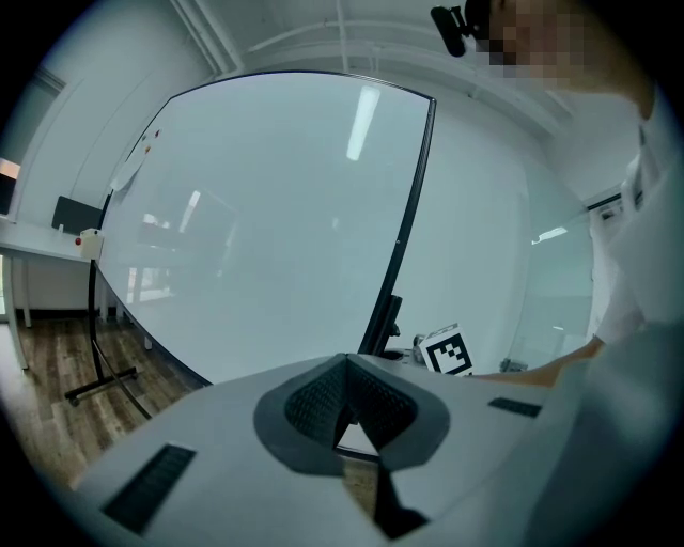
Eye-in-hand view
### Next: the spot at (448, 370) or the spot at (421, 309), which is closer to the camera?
spot at (448, 370)

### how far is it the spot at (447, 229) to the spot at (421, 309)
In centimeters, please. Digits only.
50.1

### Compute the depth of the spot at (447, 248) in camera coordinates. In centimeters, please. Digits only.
84.1

